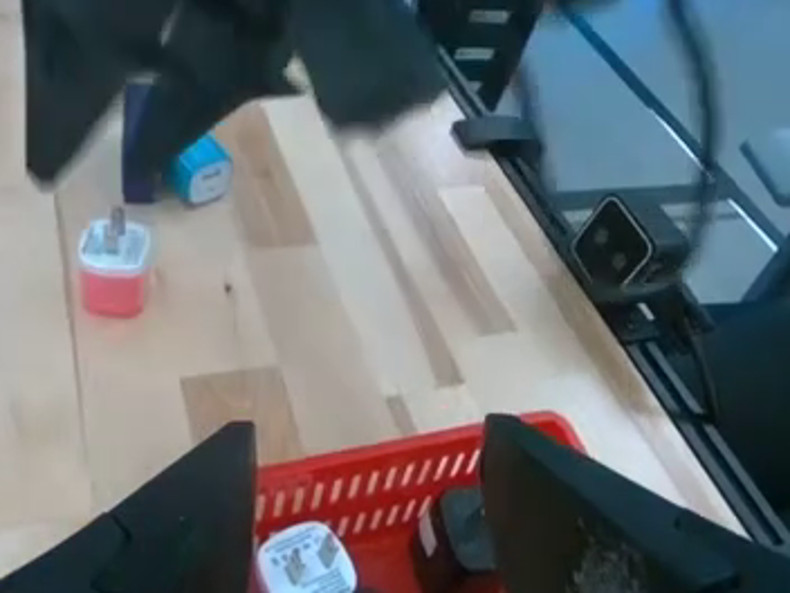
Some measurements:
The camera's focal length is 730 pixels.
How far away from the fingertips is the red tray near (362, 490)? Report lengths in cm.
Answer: 15.9
